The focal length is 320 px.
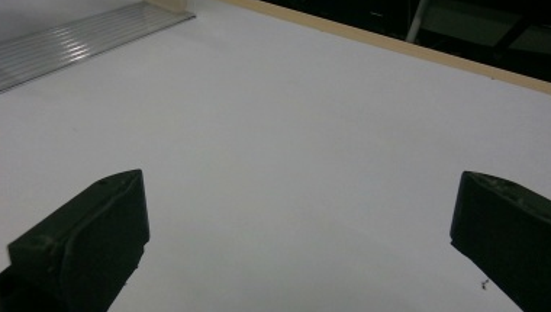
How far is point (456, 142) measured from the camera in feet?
0.85

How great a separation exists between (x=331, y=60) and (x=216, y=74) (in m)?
0.13

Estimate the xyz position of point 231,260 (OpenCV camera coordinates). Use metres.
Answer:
(-0.024, 0.057, 0.171)

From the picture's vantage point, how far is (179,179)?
21.0cm

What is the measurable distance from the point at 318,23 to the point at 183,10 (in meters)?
0.20

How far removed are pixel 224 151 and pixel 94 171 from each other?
0.289 ft

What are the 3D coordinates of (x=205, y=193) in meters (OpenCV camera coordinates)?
(-0.045, 0.024, 0.203)

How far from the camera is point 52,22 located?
371 mm

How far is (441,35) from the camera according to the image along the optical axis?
152.4 centimetres

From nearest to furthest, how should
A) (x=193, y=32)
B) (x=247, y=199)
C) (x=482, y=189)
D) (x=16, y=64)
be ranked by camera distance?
(x=482, y=189) → (x=247, y=199) → (x=16, y=64) → (x=193, y=32)

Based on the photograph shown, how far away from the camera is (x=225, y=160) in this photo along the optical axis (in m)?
0.23

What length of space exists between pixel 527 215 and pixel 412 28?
1664 millimetres

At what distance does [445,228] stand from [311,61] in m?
0.22

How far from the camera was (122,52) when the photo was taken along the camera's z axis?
1.090 feet

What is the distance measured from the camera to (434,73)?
341 millimetres

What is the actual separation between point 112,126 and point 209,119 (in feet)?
0.25

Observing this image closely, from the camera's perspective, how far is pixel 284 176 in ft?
0.72

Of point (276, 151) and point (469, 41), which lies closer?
point (276, 151)

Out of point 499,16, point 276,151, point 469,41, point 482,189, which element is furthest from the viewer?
point 469,41

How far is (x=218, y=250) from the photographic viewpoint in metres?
0.17

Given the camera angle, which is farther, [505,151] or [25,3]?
[25,3]

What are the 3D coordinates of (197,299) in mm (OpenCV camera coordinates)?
(-39, 71, 155)

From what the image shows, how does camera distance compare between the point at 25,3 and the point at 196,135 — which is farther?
the point at 25,3
